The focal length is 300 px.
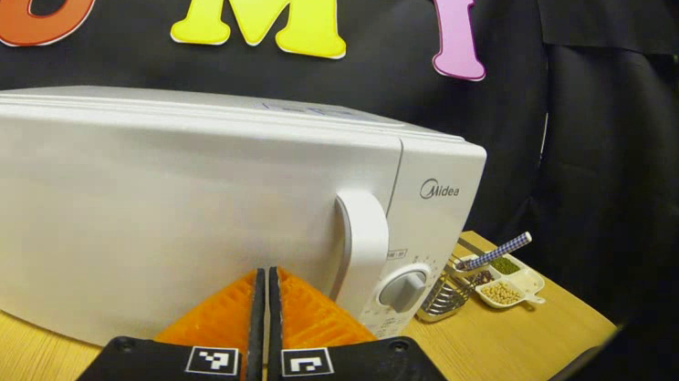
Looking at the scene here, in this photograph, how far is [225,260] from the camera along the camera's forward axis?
12.9cm

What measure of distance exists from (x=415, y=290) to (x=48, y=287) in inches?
8.62

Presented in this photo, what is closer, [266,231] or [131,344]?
[131,344]

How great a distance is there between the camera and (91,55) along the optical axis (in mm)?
312

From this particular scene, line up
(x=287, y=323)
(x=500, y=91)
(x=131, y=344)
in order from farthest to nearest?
(x=500, y=91) → (x=287, y=323) → (x=131, y=344)

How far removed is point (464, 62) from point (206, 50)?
564mm

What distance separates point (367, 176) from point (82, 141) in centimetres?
12.8

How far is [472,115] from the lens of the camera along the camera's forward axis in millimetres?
634

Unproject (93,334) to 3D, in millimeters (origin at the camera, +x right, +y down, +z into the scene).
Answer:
(-149, 121, 120)

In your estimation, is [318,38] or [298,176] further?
[318,38]

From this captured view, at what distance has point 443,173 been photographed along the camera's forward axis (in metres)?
0.152

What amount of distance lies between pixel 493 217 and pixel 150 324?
0.844m

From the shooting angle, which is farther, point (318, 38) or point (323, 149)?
point (318, 38)

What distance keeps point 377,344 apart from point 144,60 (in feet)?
1.757

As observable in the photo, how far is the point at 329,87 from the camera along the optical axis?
50.5 cm

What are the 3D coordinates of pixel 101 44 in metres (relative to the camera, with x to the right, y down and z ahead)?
(-0.399, -0.277, 0.314)

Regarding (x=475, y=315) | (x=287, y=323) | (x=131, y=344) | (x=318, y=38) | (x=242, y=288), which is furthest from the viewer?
(x=318, y=38)

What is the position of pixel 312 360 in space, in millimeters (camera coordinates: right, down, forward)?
(-4, 57, 72)

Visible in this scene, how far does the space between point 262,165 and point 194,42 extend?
1.440 feet

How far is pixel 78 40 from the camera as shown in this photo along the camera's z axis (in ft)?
0.941

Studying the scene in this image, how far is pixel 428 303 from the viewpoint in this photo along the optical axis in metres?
0.308

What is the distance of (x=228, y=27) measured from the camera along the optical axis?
0.405 metres

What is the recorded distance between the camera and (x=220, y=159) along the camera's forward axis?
0.358ft
